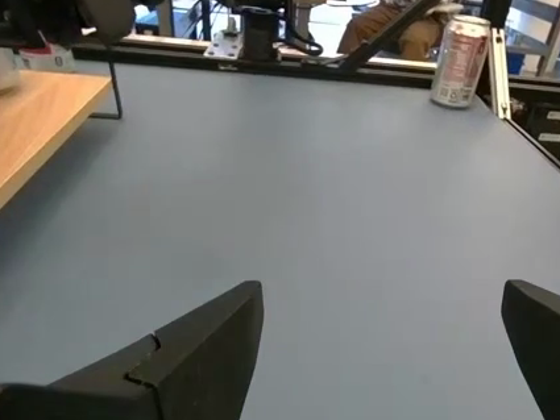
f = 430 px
**Question:** Compute the real length of the can @ 464,49. (in inches) Tell me briefly.
**Answer:** Looks like 5.1 in.

**Question:** How wide must the gripper open to fit around the can @ 464,49 (inches)? Tell me briefly.
**Answer:** About 2.6 in across.

**Question:** How far into the scene is the can @ 464,49, counting from the camera (inches)? Answer in a sentence.
**Answer:** That's 23.9 in.

